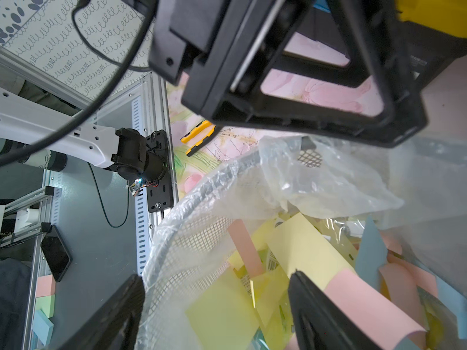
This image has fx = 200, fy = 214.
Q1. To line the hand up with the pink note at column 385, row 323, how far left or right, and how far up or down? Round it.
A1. 0.11 m to the right; 0.05 m down.

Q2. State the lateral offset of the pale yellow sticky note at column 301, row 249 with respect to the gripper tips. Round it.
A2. 0.09 m to the right.

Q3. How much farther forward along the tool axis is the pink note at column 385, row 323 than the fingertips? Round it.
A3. 0.01 m.

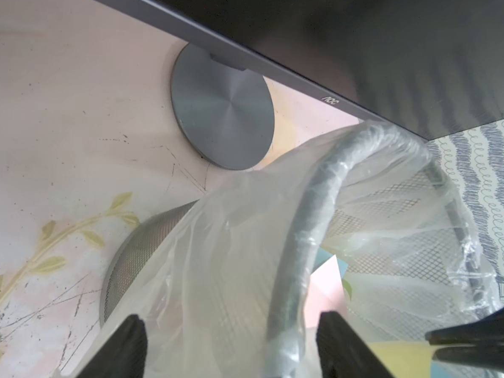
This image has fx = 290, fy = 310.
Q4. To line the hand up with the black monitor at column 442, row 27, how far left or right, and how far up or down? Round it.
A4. 0.15 m to the right; 0.08 m up.

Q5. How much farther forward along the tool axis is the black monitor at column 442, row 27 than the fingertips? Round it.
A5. 0.17 m.

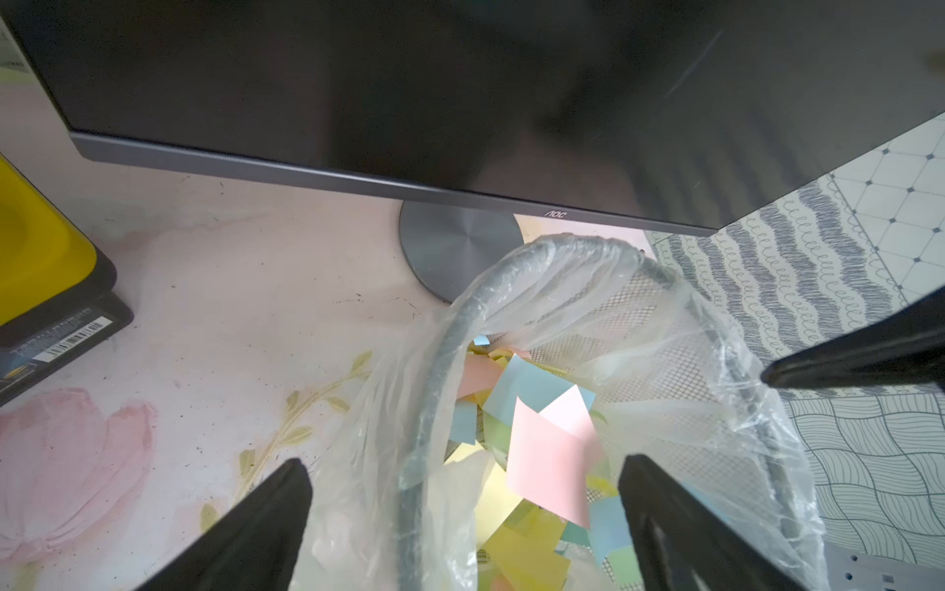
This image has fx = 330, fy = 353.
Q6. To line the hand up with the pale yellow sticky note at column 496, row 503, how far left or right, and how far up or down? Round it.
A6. 0.02 m to the right; 0.12 m down.

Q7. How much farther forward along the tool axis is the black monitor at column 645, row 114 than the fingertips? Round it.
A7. 0.18 m.

